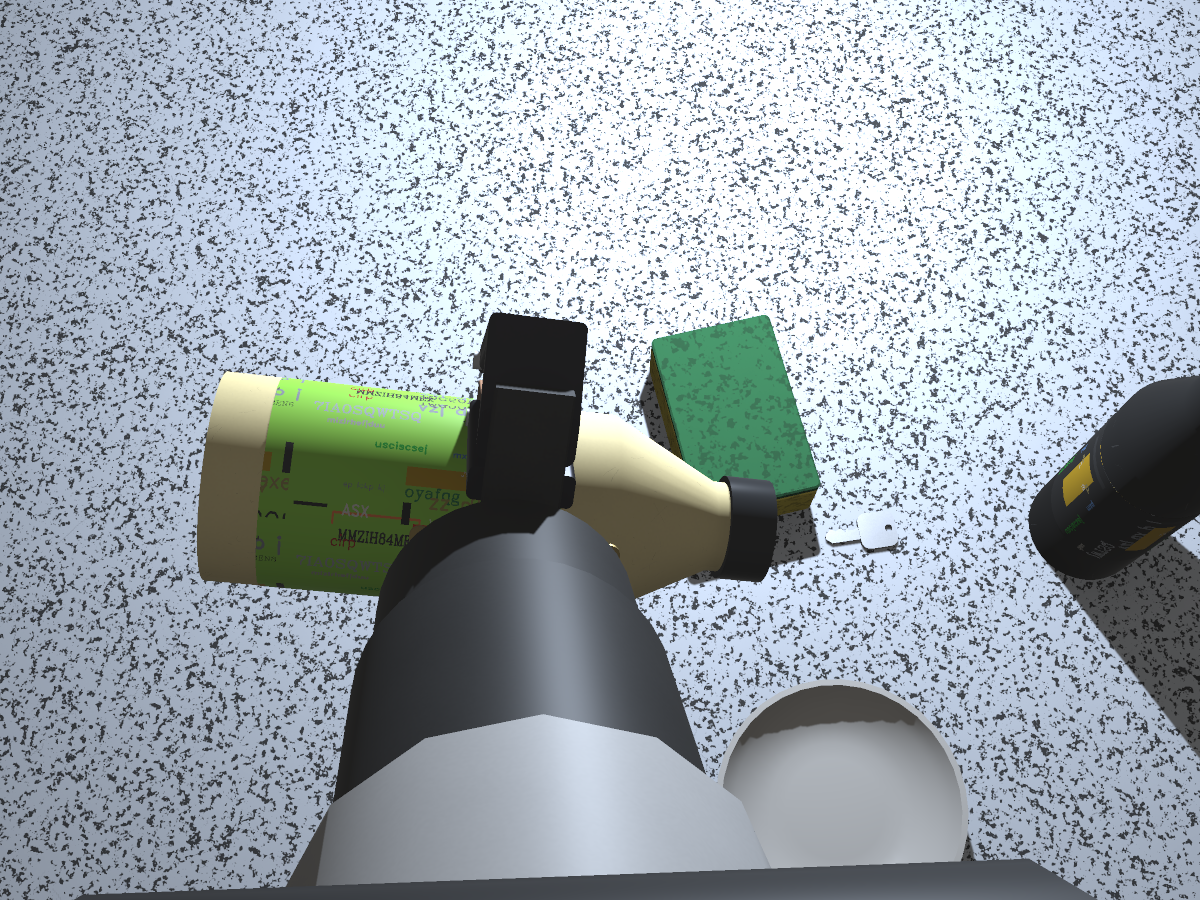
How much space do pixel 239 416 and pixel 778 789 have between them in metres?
0.426

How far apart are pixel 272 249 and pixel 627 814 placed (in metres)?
0.680

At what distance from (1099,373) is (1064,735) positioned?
208 millimetres

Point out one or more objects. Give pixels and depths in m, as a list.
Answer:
- sponge [734,408]: 0.723 m
- key [868,531]: 0.738 m

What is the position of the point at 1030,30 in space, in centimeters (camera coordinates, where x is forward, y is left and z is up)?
(85.1, -27.0, 26.4)

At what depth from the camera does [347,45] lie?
0.849 m

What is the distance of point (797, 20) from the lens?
854 millimetres

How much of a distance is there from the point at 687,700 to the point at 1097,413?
11.20 inches

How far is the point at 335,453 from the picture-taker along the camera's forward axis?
35.3 cm

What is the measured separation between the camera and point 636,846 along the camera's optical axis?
0.541 ft

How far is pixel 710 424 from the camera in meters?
0.720

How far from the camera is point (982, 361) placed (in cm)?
77.5

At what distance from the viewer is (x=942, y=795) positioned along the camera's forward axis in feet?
2.226

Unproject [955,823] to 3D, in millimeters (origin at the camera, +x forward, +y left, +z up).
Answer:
(668, -175, -184)

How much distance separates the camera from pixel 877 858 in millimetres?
679

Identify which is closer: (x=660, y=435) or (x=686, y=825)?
(x=686, y=825)

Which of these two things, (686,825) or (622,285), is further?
(622,285)

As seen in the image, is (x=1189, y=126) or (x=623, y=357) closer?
(x=623, y=357)
